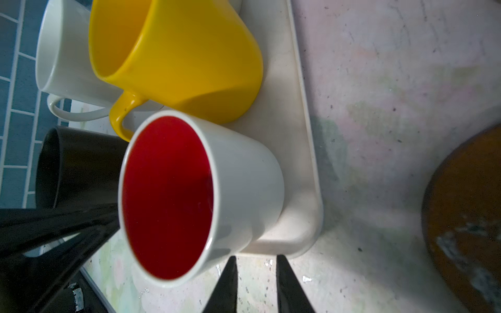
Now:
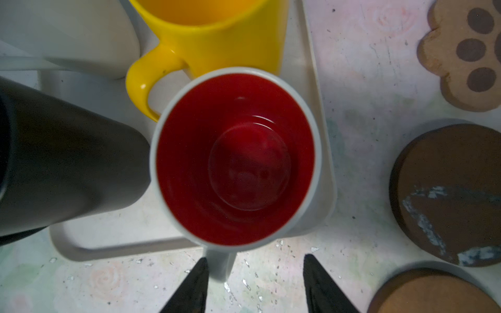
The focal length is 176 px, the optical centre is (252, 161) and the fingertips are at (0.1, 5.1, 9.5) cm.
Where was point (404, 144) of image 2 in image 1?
[454, 144]
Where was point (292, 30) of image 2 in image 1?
[282, 24]
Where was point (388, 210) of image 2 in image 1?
[419, 248]
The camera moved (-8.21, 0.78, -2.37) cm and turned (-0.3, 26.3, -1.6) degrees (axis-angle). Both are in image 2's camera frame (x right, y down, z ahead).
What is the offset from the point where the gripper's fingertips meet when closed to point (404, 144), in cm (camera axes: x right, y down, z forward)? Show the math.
Match in image 1: (454, 144)
Lens distortion: small
Without the rotation = (454, 144) rotated by (0.3, -26.3, 1.6) degrees = (326, 151)
Parallax in x = 326 - 404 = -78 px
Pixels from centre = 326 - 252 = 74 px
Depth = (focal length × move right - pixels from centre × move ahead) / parallax = (176 × (-8.21) - 74 × (-2.37)) / (-78) = (-1444.96 - (-175.38)) / (-78) = -1269.58 / (-78) = 16.3 cm
Right of the camera = (x - centre x) × depth / focal length = (404 - 252) × 16.3 / 176 = 14.1 cm
Down from the camera = (y - centre y) × depth / focal length = (144 - 161) × 16.3 / 176 = -1.6 cm
From the fingertips = (right, down, depth) - fingertips = (14.1, -1.6, 16.3) - (0.1, 5.1, 9.5) = (14.0, -6.7, 6.8) cm
Between the fingers? no
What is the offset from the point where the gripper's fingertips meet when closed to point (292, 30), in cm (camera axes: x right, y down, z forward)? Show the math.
Match in image 1: (282, 24)
Lens distortion: small
Without the rotation = (282, 24) rotated by (0.3, -26.3, 1.6) degrees = (203, 19)
Parallax in x = 203 - 292 = -89 px
Pixels from centre = 203 - 252 = -49 px
Depth = (focal length × move right - pixels from centre × move ahead) / parallax = (176 × (-8.21) - (-49) × (-2.37)) / (-89) = (-1444.96 - 116.13) / (-89) = -1561.09 / (-89) = 17.5 cm
Right of the camera ≈ 4.0 cm
Down from the camera ≈ -12.2 cm
From the fingertips = (right, down, depth) - fingertips = (4.0, -12.2, 17.5) - (0.1, 5.1, 9.5) = (3.9, -17.3, 8.0) cm
Between the fingers? no
